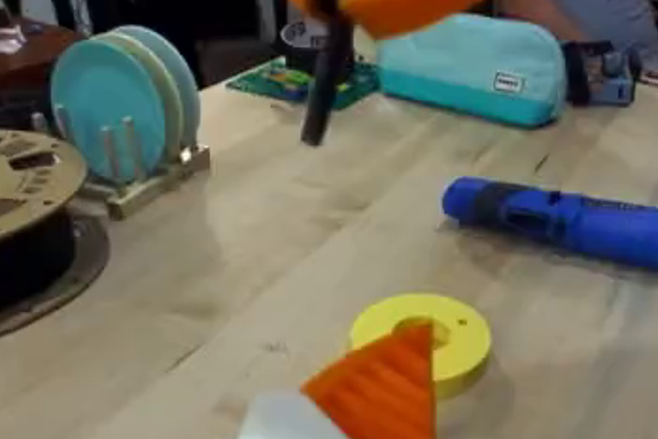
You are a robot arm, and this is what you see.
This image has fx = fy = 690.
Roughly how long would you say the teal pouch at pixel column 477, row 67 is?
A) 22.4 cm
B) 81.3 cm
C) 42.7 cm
A)
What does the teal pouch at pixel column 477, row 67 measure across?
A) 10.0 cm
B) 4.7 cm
A)
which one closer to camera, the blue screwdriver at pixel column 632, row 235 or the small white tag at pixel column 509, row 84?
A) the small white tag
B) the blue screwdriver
B)
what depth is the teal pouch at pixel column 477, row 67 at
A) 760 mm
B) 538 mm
A)
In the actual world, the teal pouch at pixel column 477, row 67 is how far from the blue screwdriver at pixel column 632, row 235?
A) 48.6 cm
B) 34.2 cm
B)
